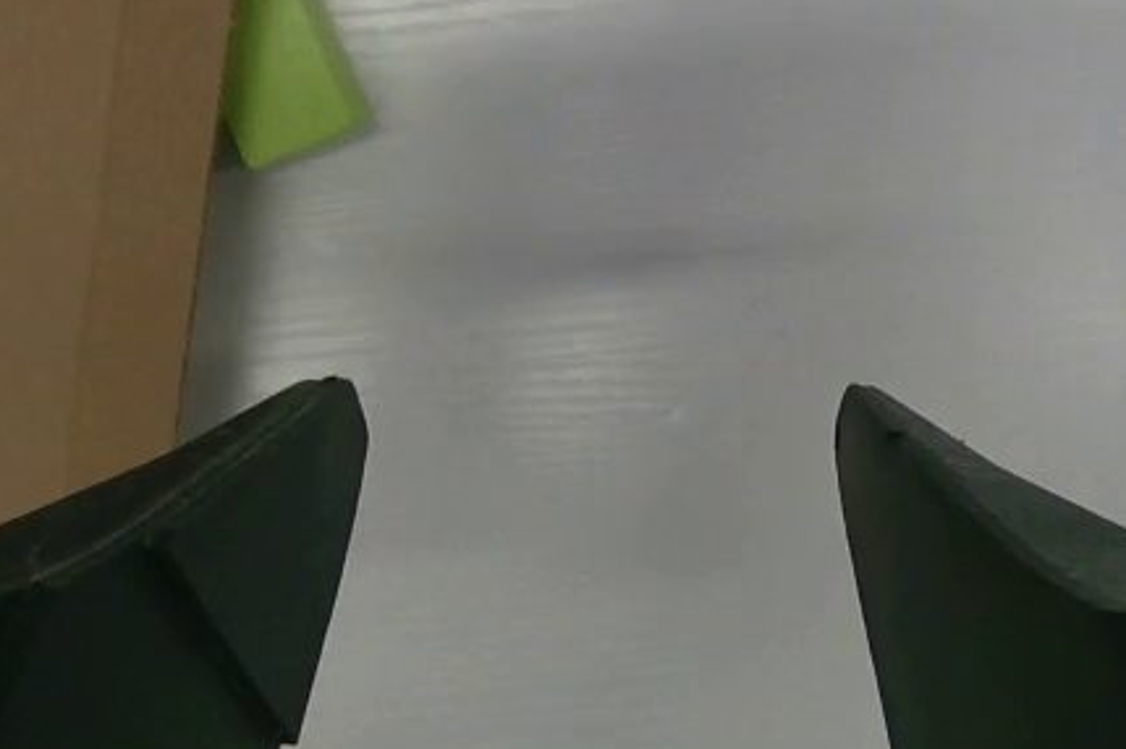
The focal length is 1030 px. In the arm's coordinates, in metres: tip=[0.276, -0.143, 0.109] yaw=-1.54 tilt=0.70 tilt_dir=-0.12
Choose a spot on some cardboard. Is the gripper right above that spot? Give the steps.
Cardboard: at (6, 14)
Where the gripper would land: (559, 271)
Error right in the image ≈ -0.112 m
Error up in the image ≈ 0.058 m
Image right, in the arm's axes = (cos(yaw), sin(yaw)) = (cos(-1.54), sin(-1.54)) = (0.031, -1.000)
Image up, in the arm's axes = (-sin(yaw), cos(yaw)) = (1.000, 0.031)
Move = error right · image right + error up · image up = -0.112 · (0.031, -1.000) + 0.058 · (1.000, 0.031) = (0.055, 0.114) m
New position = tip + move = (0.276, -0.143) + (0.055, 0.114) = (0.331, -0.029) m
Length of the move = √(0.055² + 0.114²) = 0.127 m
Lined up (within 0.02 m)? 0.127 ≥ 0.02, so no
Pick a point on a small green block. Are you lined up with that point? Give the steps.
Small green block: at (291, 92)
Where the gripper would land: (559, 271)
Error right in the image ≈ -0.056 m
Error up in the image ≈ 0.043 m
Image right, in the arm's axes = (cos(yaw), sin(yaw)) = (cos(-1.54), sin(-1.54)) = (0.031, -1.000)
Image up, in the arm's axes = (-sin(yaw), cos(yaw)) = (1.000, 0.031)
Move = error right · image right + error up · image up = -0.056 · (0.031, -1.000) + 0.043 · (1.000, 0.031) = (0.041, 0.057) m
New position = tip + move = (0.276, -0.143) + (0.041, 0.057) = (0.317, -0.086) m
Length of the move = √(0.041² + 0.057²) = 0.070 m
Lined up (within 0.02 m)? 0.070 ≥ 0.02, so no
